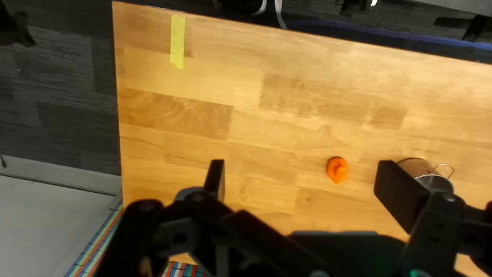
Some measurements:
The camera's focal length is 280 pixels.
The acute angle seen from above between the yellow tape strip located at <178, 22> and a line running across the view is 81°.
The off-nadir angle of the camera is 25°.
